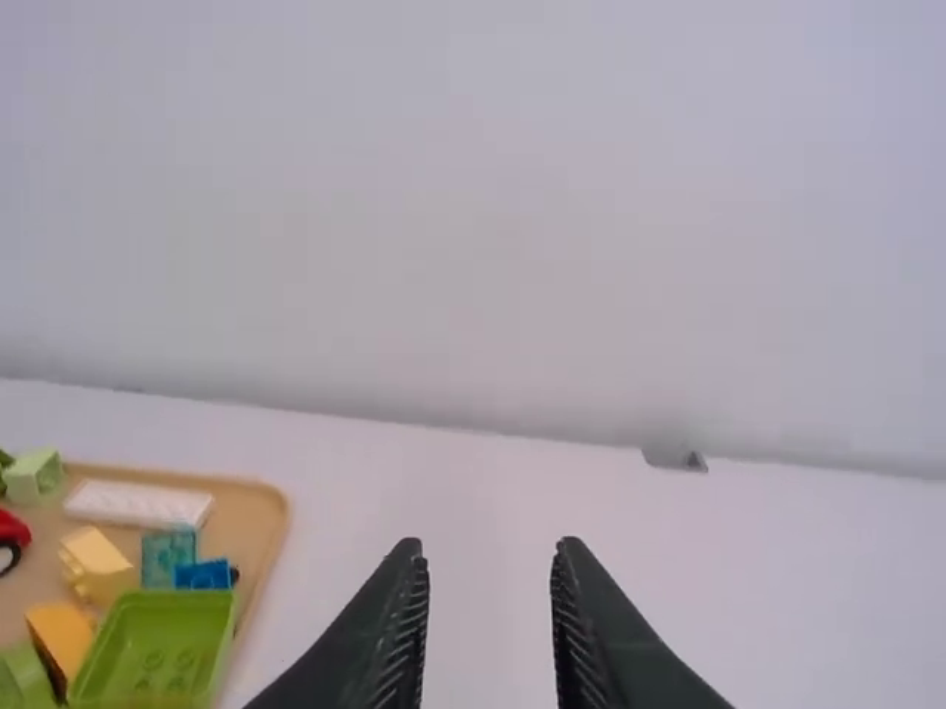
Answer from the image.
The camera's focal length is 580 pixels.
Prompt: In the camera's view, which direction should the gripper travel to reach the red car seen at column 15, row 532, left or right? Return JSON.
Response: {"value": "left"}

Prompt: Would turning the camera right swing it away from or toward the tan tray seen at column 247, row 523? Return JSON.
Response: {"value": "away from"}

